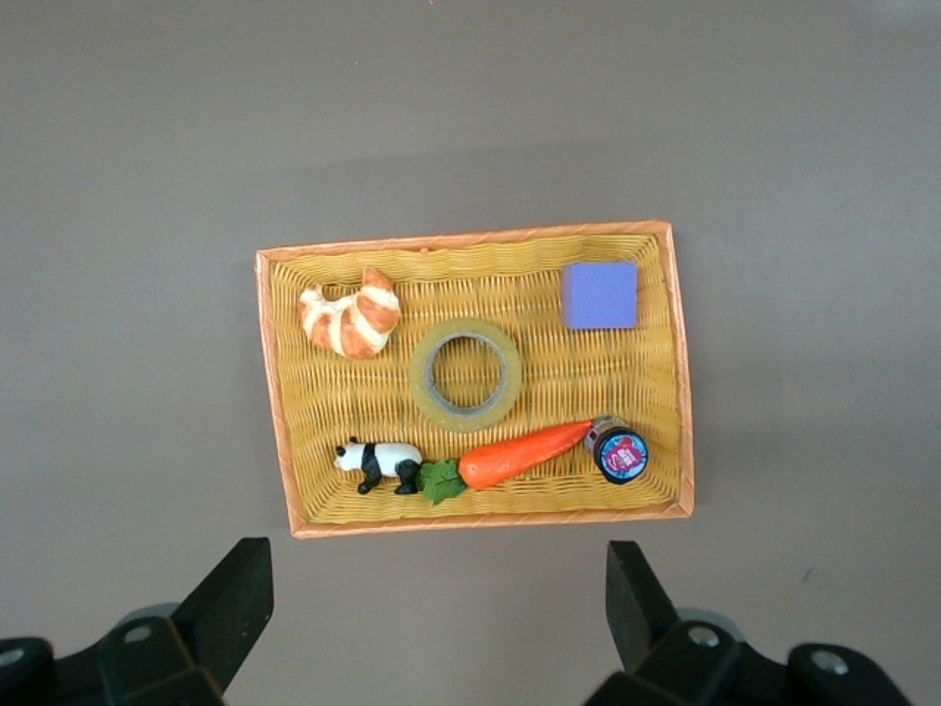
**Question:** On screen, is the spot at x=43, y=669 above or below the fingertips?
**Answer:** below

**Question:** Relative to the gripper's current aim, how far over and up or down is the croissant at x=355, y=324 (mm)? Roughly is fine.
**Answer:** left by 107 millimetres / up by 62 millimetres

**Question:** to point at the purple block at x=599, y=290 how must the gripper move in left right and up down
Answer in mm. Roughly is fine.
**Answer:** right by 125 millimetres / up by 94 millimetres

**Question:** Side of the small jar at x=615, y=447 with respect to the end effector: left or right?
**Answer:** right

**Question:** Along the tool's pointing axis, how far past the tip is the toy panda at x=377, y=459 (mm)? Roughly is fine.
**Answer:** 415 millimetres

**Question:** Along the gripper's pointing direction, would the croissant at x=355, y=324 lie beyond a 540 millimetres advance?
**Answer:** no

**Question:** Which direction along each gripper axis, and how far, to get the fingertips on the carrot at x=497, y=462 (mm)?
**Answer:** right by 32 millimetres / down by 78 millimetres / forward by 408 millimetres

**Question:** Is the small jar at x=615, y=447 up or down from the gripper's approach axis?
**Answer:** down

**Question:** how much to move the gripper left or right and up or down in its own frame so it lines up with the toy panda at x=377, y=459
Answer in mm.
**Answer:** left by 91 millimetres / down by 77 millimetres

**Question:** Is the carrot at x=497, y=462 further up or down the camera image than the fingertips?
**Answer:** up

